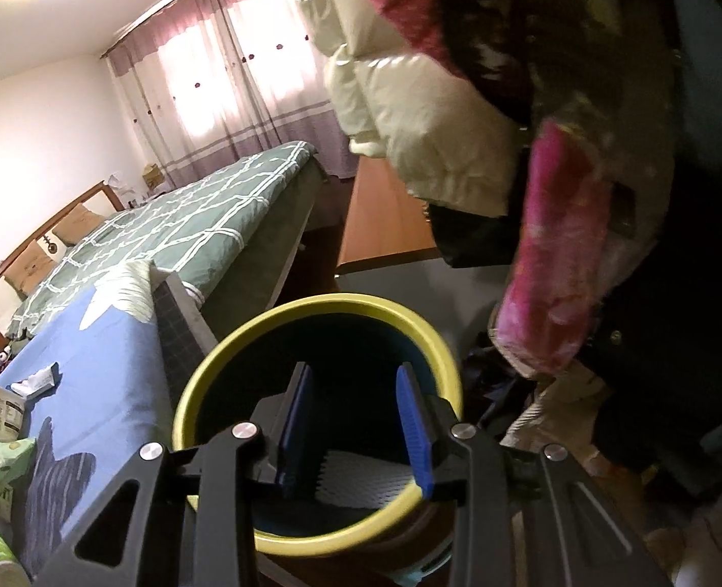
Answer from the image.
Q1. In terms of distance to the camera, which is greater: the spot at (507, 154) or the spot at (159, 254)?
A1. spot at (159, 254)

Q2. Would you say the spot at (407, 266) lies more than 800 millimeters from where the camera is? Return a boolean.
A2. false

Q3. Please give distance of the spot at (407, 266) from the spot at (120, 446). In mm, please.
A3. 520

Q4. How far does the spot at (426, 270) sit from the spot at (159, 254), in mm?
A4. 961

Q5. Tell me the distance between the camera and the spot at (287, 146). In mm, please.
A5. 1898

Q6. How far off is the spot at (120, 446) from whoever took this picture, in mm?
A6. 154

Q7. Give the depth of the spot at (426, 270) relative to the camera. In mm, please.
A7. 579

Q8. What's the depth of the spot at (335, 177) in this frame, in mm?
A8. 2779

